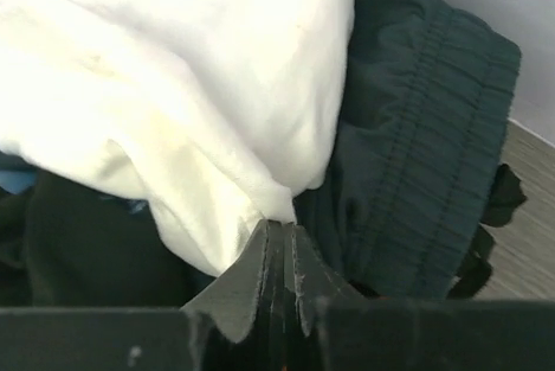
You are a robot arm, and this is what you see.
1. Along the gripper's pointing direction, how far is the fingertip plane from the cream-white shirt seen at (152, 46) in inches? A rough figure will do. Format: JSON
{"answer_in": 2}
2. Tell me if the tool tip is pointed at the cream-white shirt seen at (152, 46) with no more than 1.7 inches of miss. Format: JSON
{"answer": false}
